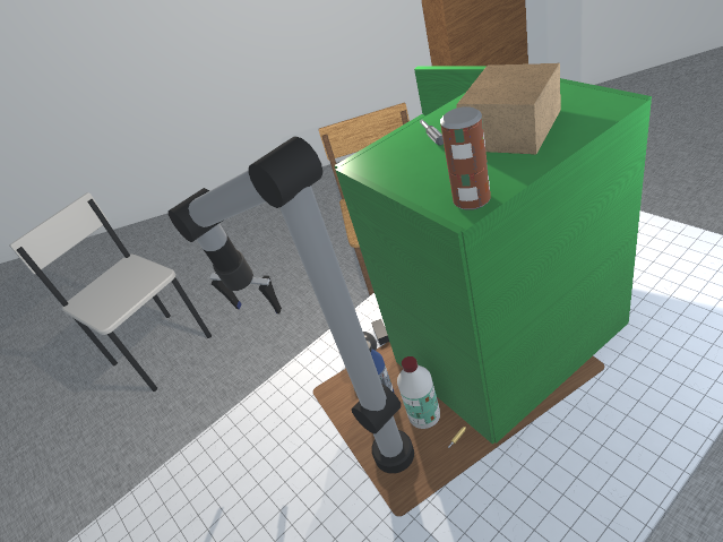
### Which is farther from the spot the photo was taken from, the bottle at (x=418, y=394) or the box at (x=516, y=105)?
bottle

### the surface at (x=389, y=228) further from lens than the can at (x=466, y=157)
yes

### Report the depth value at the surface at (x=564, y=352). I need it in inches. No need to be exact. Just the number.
42

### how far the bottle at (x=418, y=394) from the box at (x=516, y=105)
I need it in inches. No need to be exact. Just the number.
22

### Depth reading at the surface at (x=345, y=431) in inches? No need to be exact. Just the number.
46

